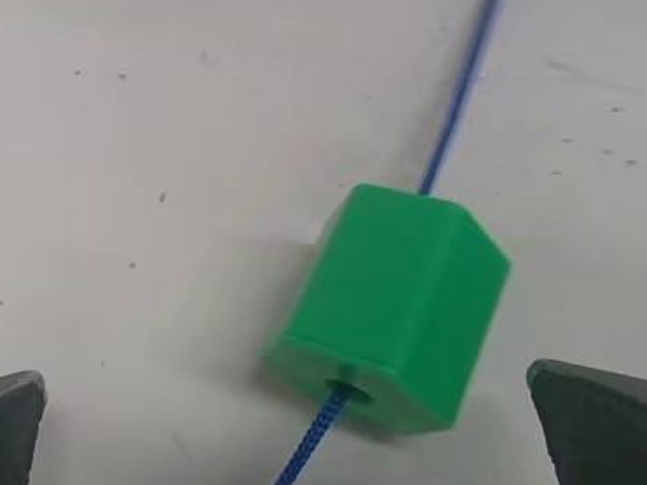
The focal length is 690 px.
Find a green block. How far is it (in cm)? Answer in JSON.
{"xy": [398, 297], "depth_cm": 9.3}
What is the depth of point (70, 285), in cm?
12.2
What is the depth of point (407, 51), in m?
0.130
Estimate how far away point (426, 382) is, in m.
0.092
